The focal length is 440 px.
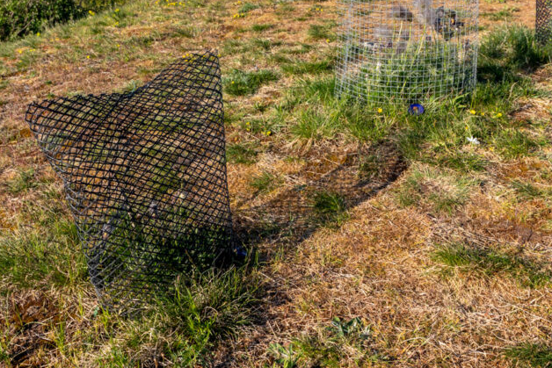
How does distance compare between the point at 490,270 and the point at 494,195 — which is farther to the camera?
the point at 494,195

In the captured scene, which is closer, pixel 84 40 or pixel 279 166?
pixel 279 166

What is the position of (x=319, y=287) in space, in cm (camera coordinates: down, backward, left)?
(52, -228, -22)

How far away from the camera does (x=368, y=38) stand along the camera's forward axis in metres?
4.28

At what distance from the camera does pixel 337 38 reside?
530 cm

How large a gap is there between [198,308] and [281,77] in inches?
133

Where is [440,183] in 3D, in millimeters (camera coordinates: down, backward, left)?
(-14, -2999, -1110)

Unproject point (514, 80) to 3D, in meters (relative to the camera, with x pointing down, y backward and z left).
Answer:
(-1.01, -4.24, -2.31)

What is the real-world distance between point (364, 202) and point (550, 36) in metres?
3.62

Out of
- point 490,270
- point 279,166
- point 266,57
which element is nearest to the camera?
point 490,270

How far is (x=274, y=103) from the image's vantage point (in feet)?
13.9

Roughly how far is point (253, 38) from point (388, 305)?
194 inches

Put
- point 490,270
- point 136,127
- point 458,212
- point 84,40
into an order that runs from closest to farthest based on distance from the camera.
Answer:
point 136,127 < point 490,270 < point 458,212 < point 84,40

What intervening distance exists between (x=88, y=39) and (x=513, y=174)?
20.6 ft

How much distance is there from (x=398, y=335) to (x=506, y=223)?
1086mm

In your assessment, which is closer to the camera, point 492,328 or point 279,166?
point 492,328

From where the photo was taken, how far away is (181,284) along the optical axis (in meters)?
2.14

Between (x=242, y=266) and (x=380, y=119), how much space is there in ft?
6.22

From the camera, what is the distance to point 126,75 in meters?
5.40

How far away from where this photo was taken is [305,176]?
3.18 meters

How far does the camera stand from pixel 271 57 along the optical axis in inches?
213

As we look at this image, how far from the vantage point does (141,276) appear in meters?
2.12

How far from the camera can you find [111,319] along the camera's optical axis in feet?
6.83
